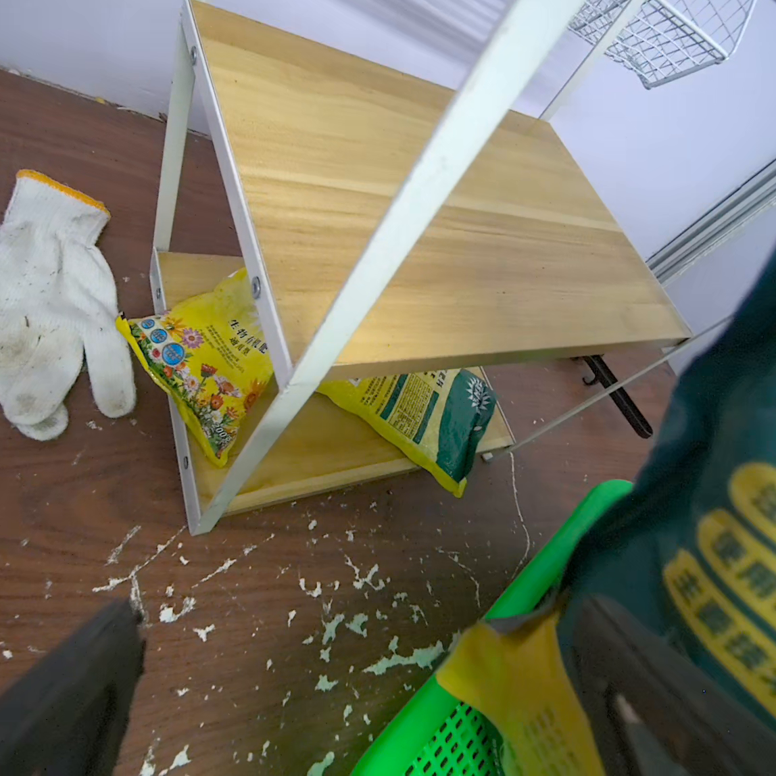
Input: Does the left half of the photo contain less or more of the white cotton work glove than the right half?
Output: more
Input: The white cotton work glove lands on which side, left or right, if the image is flipped top-to-bottom?
Output: left
